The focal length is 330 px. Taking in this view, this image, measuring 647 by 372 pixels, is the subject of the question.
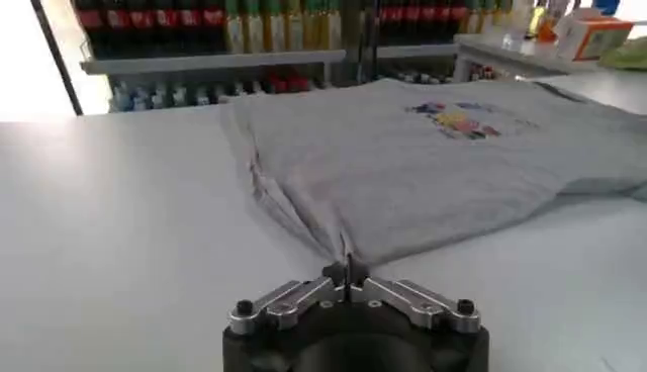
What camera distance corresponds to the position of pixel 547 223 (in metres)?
0.279

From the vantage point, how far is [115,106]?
1.186 m

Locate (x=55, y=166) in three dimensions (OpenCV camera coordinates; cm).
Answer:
(-28.2, -2.5, 34.5)

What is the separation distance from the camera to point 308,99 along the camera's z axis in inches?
21.00

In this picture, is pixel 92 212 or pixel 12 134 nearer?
pixel 92 212

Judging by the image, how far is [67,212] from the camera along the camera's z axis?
11.01 inches

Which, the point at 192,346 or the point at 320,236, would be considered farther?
the point at 320,236

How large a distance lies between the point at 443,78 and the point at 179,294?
155.0cm

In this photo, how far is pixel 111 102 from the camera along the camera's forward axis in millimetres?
1186

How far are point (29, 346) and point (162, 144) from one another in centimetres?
25.8

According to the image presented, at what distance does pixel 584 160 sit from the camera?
374 mm

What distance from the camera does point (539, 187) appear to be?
1.036 feet

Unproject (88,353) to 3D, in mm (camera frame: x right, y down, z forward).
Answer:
(-126, 87, 176)

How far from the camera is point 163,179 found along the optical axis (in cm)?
32.8

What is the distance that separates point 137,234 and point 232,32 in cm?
106.4

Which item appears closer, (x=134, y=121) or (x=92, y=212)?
(x=92, y=212)

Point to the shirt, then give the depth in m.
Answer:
(425, 152), 0.388 m

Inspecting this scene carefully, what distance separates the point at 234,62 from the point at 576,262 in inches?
45.93
